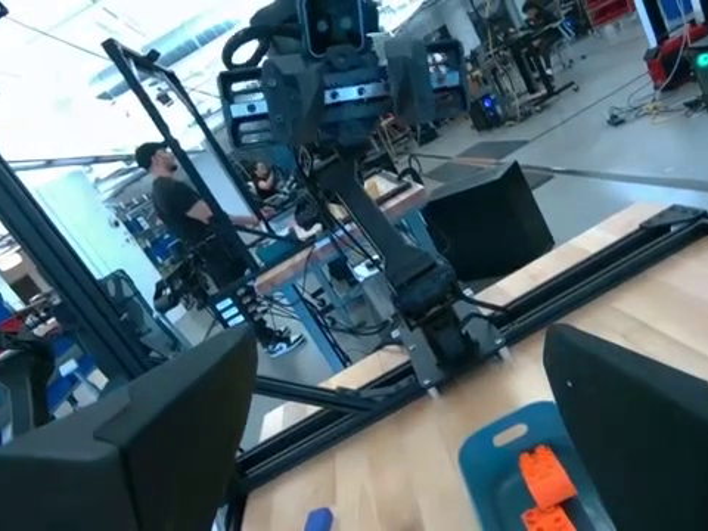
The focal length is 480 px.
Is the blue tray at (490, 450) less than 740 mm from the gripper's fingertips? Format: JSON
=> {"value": true}
